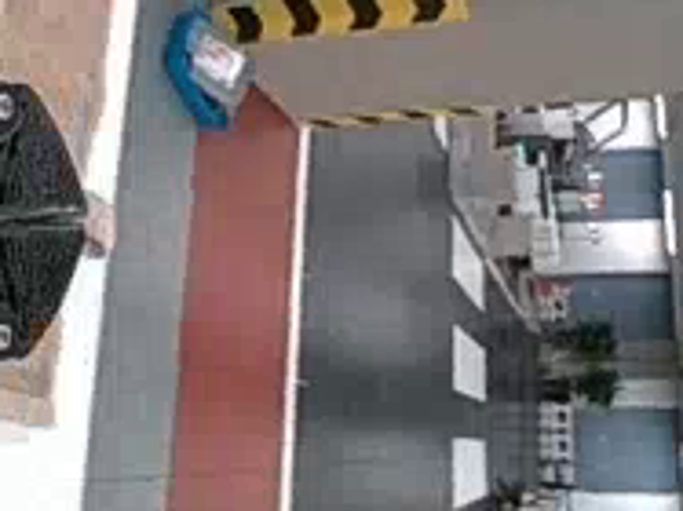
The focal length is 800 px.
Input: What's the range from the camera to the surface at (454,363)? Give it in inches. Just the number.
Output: 264.8
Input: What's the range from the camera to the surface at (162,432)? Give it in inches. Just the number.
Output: 84.1
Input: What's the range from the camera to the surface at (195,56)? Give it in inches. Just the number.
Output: 86.2
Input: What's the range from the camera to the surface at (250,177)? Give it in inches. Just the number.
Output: 107.9
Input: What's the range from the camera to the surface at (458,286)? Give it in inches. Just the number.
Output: 283.5
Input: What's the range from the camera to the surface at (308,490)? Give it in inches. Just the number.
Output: 126.5
